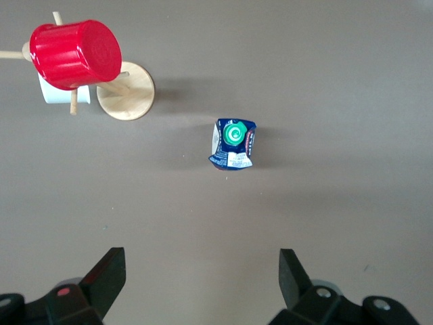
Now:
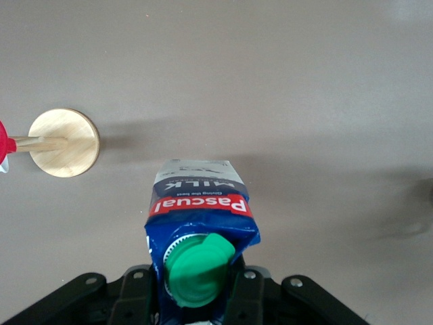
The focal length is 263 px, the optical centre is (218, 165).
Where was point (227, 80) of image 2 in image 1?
[267, 49]
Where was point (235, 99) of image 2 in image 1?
[273, 66]
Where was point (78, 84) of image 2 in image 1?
[142, 42]
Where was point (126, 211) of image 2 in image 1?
[171, 154]
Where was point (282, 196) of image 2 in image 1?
[304, 154]
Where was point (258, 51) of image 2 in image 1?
[296, 26]
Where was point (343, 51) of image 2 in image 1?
[370, 32]
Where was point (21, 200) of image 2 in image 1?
[86, 136]
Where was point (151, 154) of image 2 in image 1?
[197, 107]
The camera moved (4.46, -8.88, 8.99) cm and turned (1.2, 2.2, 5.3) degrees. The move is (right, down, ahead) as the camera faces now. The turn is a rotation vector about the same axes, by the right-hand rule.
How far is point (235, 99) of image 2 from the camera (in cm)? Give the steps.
Same point in image 1: (273, 66)
Lens distortion: small
Without the rotation = (273, 66) rotated by (-1.2, -2.2, -5.3) degrees = (253, 69)
Disparity in y = 69 − 99 = -30 px
Pixels from centre = 69 − 165 = -96 px
Depth = (focal length × move down − pixels from centre × move ahead) / disparity = (263 × (-8.88) − (-96) × 8.99) / (-30) = (-2335.44 − (-863.04)) / (-30) = -1472.4 / (-30) = 49.1 cm
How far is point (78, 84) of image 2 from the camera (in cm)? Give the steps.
Same point in image 1: (142, 42)
Lens distortion: small
Without the rotation = (142, 42) rotated by (-1.2, -2.2, -5.3) degrees = (121, 55)
Disparity in x = 121 − 78 = 43 px
Pixels from centre = 121 − 218 = -97 px
Depth = (focal length × move right − pixels from centre × move ahead) / disparity = (263 × 4.46 − (-97) × 8.99) / 43 = (1172.98 − (-872.03)) / 43 = 2045.01 / 43 = 47.6 cm
